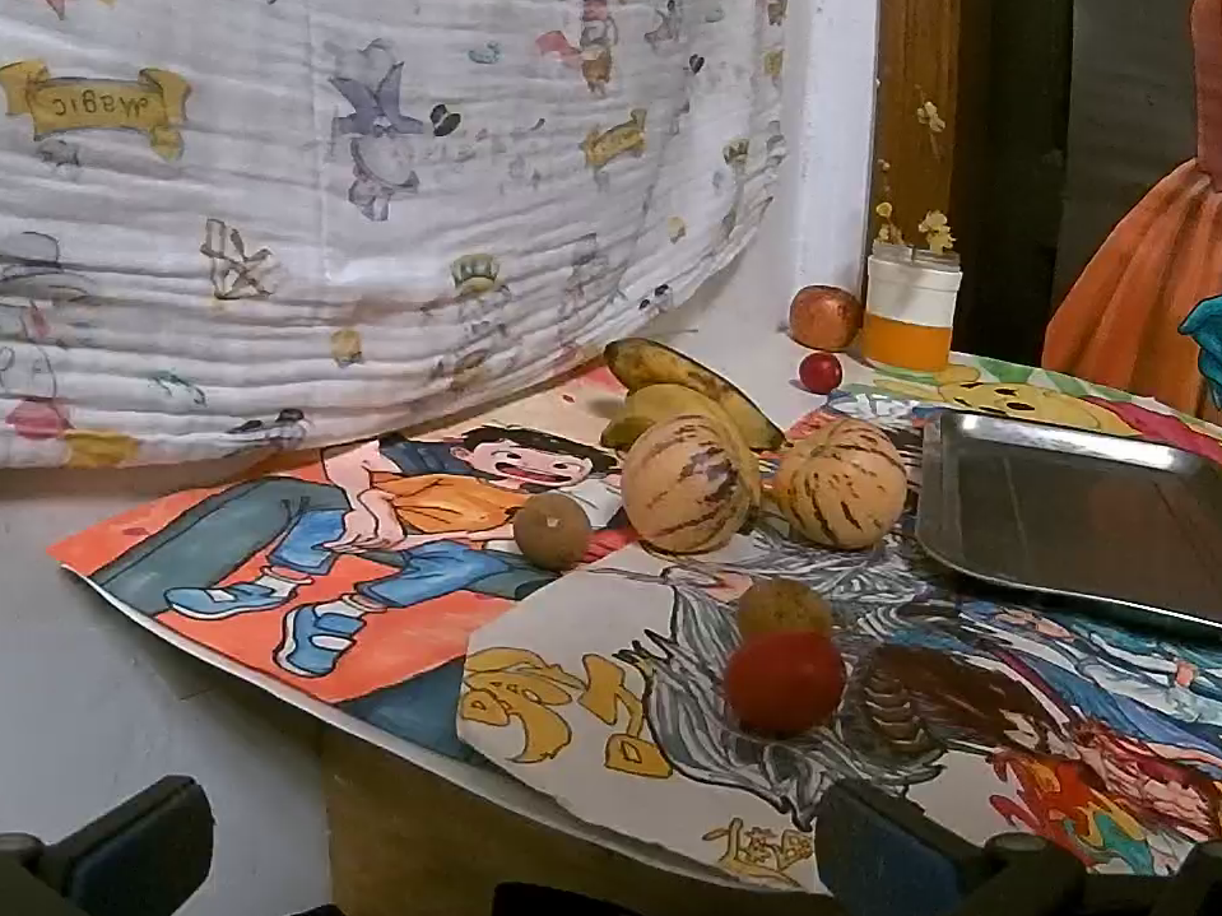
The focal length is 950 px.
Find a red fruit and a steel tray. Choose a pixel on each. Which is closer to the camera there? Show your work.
Red fruit: pixel (784, 683), depth ≈ 23.7 cm
Steel tray: pixel (1130, 528), depth ≈ 42.0 cm
Comparison: 23.7 < 42.0
Closer to the camera: red fruit
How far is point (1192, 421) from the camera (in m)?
0.691
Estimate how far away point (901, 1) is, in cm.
72.3
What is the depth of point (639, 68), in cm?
49.2
